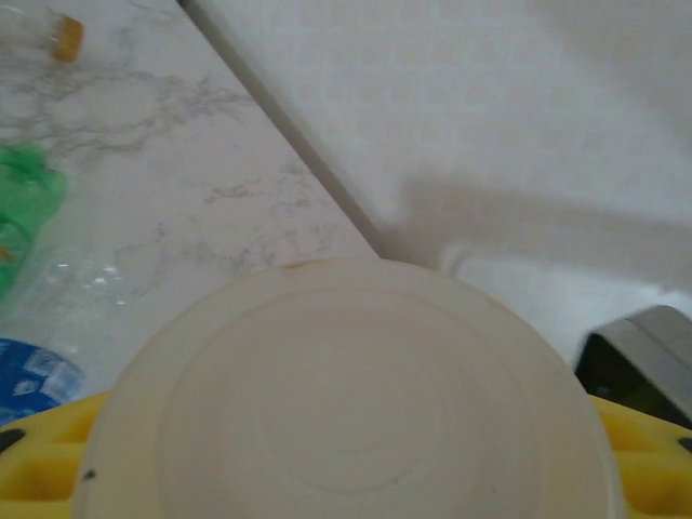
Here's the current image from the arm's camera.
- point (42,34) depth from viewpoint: 40 centimetres.
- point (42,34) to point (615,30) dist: 57 centimetres.
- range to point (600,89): 47 centimetres.
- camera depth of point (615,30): 44 centimetres.
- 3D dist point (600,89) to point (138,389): 56 centimetres.
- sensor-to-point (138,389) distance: 6 centimetres.
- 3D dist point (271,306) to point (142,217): 36 centimetres.
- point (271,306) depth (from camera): 8 centimetres.
